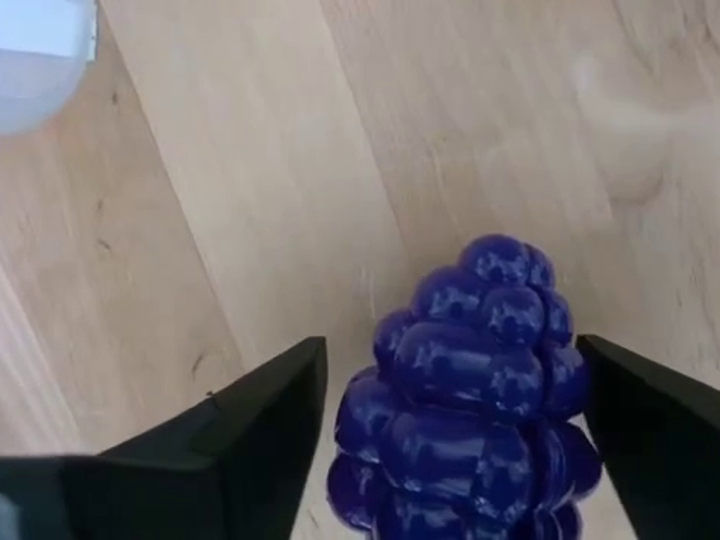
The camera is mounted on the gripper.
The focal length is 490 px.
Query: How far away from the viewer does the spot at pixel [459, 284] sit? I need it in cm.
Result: 8.6
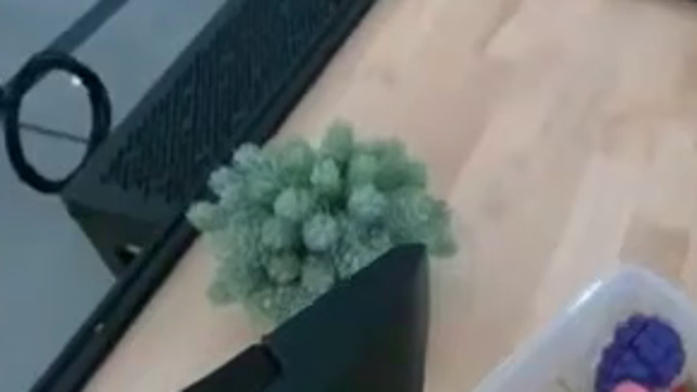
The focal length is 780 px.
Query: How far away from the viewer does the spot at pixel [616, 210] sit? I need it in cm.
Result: 59.2
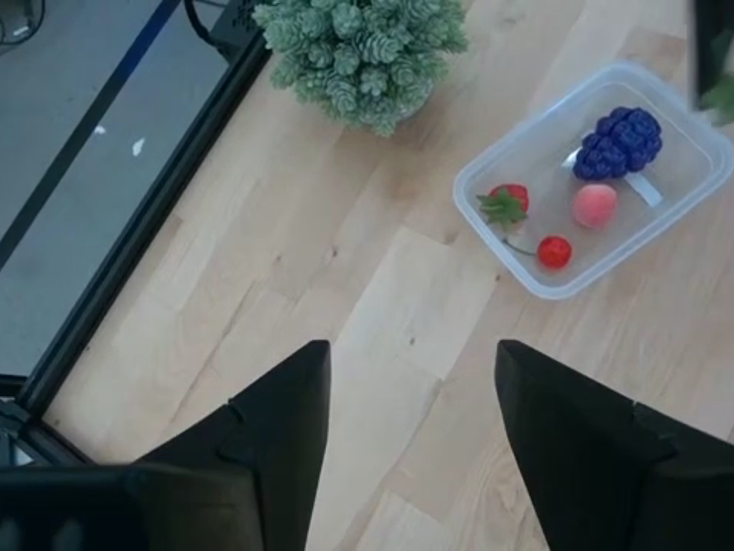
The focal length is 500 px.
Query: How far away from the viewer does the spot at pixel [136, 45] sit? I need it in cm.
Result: 168.8
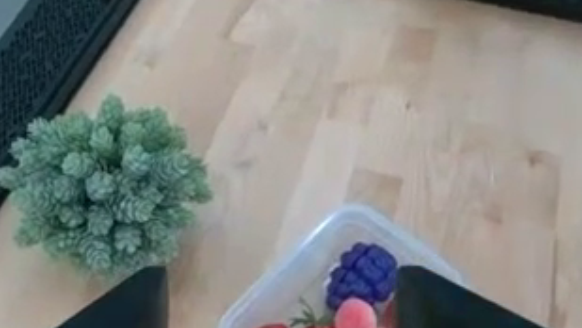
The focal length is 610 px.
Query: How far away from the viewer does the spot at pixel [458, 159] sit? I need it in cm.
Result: 61.7
